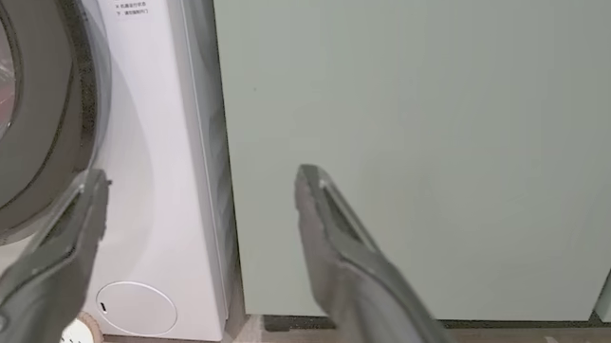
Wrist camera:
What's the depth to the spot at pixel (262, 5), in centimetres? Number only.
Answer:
39.0
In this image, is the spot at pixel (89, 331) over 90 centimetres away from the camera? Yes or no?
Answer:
No.
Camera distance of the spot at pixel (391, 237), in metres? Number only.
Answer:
0.558
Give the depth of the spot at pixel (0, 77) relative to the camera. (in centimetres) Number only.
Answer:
43.5
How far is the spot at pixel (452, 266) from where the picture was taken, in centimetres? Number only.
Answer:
58.7
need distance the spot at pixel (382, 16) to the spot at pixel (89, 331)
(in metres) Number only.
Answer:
0.454
